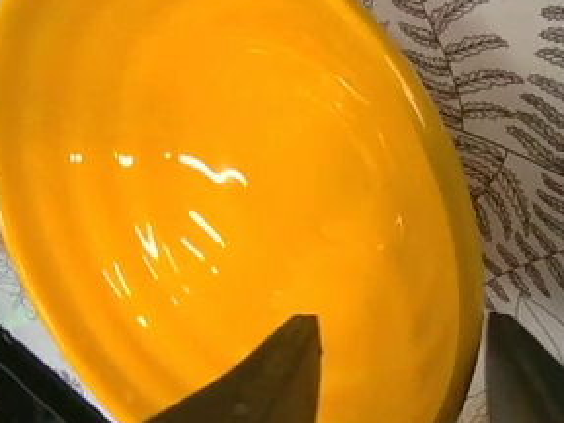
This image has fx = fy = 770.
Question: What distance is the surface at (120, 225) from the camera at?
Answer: 20.0cm

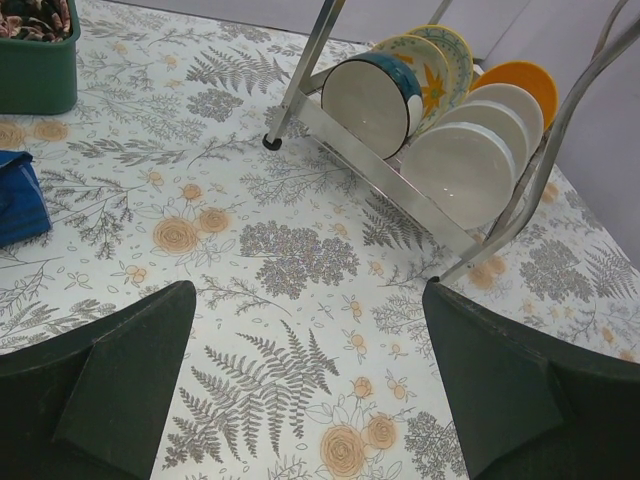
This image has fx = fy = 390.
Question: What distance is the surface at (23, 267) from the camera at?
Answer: 30.0cm

